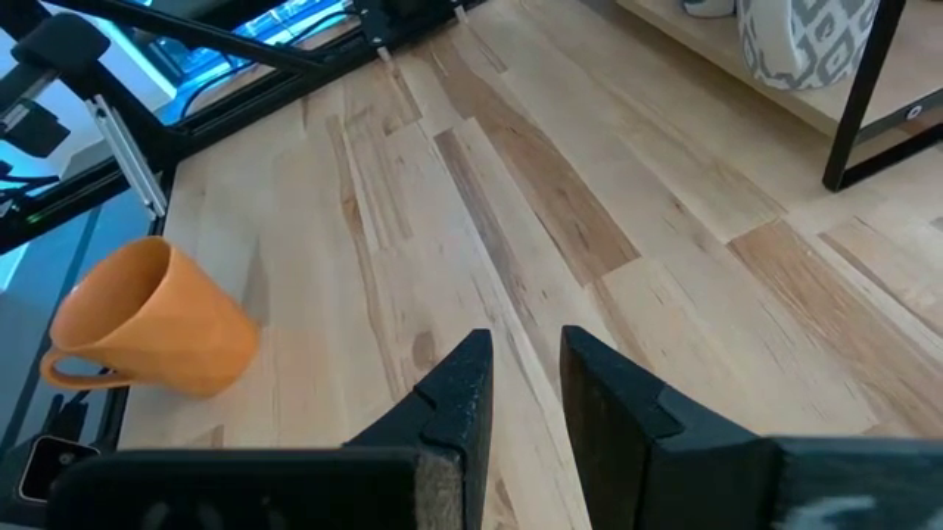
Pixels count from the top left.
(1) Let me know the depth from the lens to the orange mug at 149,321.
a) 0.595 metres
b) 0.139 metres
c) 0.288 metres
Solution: c
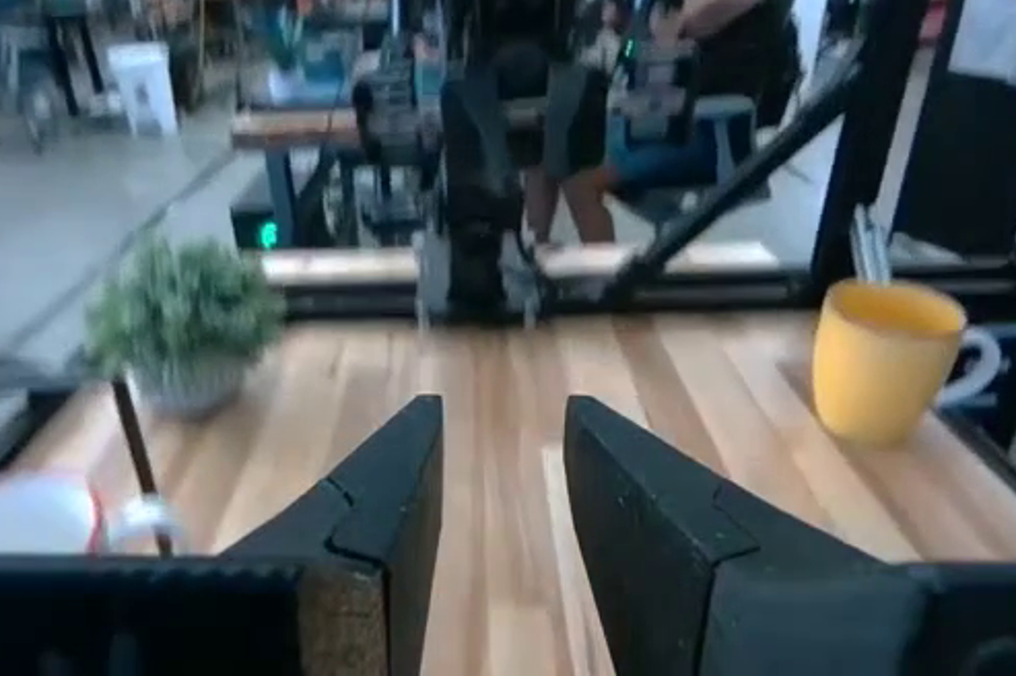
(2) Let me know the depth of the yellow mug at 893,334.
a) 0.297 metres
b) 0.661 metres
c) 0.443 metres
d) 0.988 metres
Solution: c
